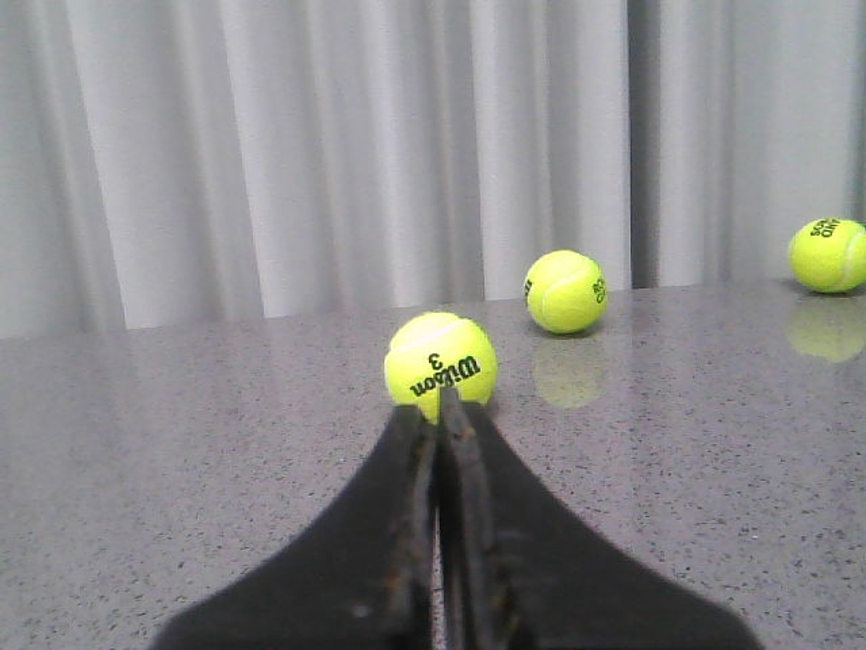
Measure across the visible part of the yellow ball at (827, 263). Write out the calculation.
True size ≈ 6.2 cm
Opposite edges: (827, 218), (827, 291)
Size in the image = 291 - 218 = 73 px
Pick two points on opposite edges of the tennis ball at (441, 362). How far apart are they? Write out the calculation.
True size ≈ 6.6 cm
Opposite edges: (388, 385), (492, 342)
Size in the image = sqrt((492 - 388)^2 + (385 - 342)^2) = 113 px
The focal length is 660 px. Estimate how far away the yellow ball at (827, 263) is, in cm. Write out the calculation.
Depth = focal length * true size / size in the image = 660 * 6.2 / 73 = 56.1 cm
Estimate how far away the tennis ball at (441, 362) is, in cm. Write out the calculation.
Depth = focal length * true size / size in the image = 660 * 6.6 / 113 = 38.5 cm
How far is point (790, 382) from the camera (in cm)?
41.4
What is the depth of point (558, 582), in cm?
6.5
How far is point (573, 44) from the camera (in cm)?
61.5
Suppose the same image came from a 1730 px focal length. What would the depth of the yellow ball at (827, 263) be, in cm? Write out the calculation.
Depth = focal length * true size / size in the image = 1730 * 6.2 / 73 = 146.9 cm
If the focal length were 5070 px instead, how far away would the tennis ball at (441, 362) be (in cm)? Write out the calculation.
Depth = focal length * true size / size in the image = 5070 * 6.6 / 113 = 296.1 cm
